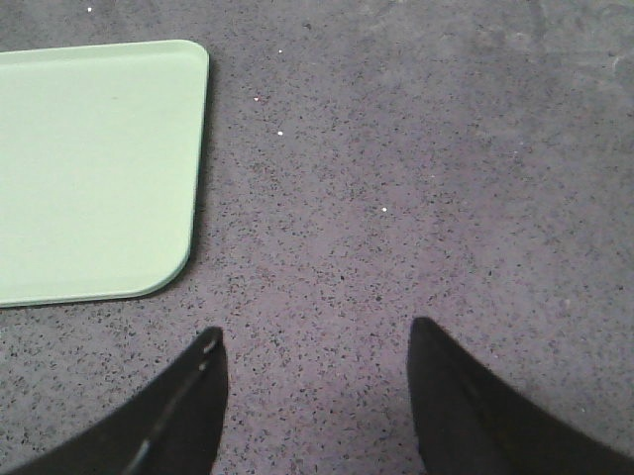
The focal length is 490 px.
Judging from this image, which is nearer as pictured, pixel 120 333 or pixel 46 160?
pixel 120 333

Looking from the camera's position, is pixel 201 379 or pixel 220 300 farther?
pixel 220 300

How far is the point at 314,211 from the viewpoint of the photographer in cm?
35.0

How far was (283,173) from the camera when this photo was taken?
372 mm

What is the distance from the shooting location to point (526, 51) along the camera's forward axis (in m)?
0.446

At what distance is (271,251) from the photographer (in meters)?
0.331

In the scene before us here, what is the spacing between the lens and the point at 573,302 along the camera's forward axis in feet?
0.984

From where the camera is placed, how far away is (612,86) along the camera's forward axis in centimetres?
41.3

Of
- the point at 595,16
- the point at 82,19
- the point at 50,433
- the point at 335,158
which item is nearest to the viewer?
the point at 50,433

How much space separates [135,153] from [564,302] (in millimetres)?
324

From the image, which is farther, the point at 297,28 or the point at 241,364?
the point at 297,28

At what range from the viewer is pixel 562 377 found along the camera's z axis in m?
0.274

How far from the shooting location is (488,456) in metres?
0.066

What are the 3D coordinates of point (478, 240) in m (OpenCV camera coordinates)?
(0.111, 0.010, 0.329)

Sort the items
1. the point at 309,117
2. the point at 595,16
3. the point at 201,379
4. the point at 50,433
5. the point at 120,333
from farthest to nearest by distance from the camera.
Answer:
the point at 595,16 → the point at 309,117 → the point at 120,333 → the point at 50,433 → the point at 201,379

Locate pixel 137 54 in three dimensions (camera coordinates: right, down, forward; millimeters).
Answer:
(-166, -161, 463)

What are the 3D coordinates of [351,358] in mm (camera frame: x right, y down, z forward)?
(22, 77, 285)

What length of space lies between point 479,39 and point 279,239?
0.941ft

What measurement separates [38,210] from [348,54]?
0.293 m

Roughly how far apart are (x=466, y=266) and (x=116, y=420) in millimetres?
275

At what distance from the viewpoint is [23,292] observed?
1.038 feet

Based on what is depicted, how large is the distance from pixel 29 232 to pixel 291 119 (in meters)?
0.214

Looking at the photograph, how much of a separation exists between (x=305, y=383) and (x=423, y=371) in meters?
0.190
